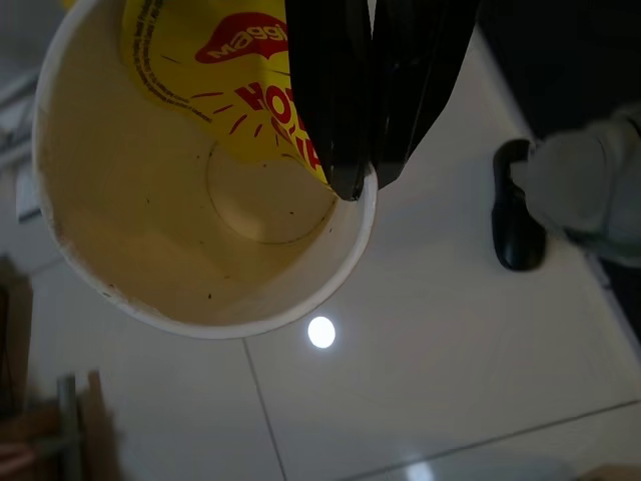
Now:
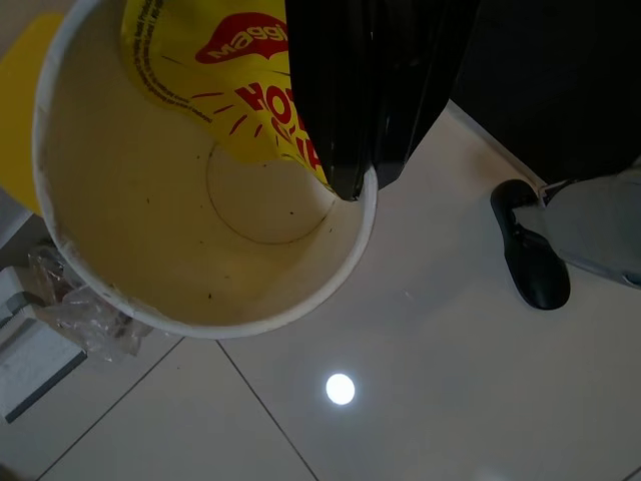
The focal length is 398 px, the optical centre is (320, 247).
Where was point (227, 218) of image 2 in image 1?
moved
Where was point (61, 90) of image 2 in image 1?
on the gripper
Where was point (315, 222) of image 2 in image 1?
moved
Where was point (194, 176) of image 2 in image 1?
moved
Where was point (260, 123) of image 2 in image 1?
moved
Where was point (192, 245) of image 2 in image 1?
moved
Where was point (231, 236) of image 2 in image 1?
moved
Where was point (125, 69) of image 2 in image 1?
on the gripper
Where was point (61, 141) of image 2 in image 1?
on the gripper
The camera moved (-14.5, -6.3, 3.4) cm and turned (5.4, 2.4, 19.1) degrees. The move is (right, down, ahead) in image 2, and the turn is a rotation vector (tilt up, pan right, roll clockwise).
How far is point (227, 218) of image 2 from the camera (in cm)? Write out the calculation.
Same point in image 1: it moved, so can't triangulate
Depth by eye ~ 17.4 cm
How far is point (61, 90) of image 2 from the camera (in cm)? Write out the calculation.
Same point in image 1: it moves with the camera, so can't triangulate
Depth by eye ~ 9.0 cm
